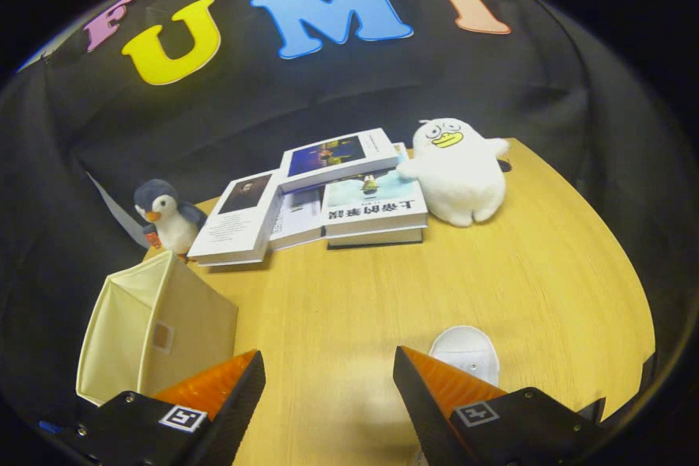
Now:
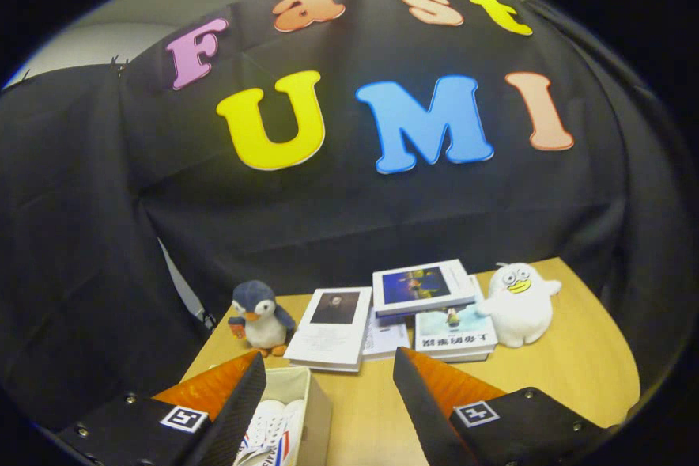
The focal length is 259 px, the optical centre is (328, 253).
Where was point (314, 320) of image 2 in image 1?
[222, 211]
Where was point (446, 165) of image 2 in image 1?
[358, 44]
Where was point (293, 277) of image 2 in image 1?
[217, 182]
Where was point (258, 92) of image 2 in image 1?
[158, 27]
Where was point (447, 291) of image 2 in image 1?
[361, 155]
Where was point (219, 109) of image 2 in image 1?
[124, 51]
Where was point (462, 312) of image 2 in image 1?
[383, 178]
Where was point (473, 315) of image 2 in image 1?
[396, 180]
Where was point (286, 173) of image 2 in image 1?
[190, 83]
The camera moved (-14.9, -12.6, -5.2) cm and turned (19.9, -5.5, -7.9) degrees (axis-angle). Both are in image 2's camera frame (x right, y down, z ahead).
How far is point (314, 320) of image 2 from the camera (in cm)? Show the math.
In image 1: (222, 211)
Lens distortion: too large to triangulate
Estimated depth ≈ 62.9 cm
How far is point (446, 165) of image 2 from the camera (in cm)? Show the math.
In image 1: (358, 44)
Lens distortion: too large to triangulate
Estimated depth ≈ 66.8 cm
